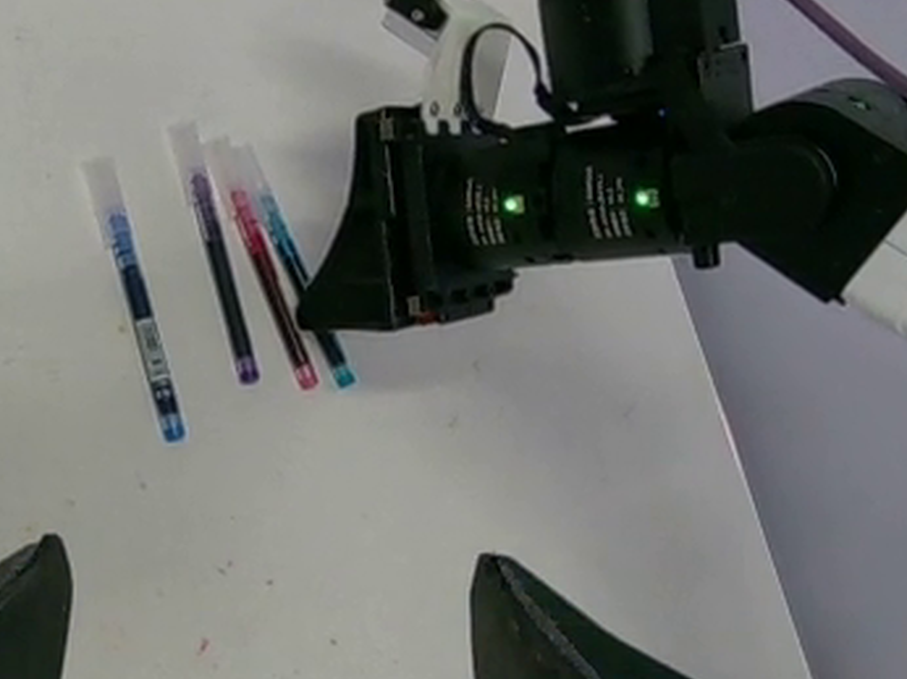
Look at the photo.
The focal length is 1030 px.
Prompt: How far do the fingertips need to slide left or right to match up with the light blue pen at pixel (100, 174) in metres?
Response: 0.101 m to the left

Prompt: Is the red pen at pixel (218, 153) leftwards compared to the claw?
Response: Yes

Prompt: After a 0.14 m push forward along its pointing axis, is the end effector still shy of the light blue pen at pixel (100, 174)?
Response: Yes

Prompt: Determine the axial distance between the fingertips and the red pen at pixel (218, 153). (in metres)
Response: 0.391 m

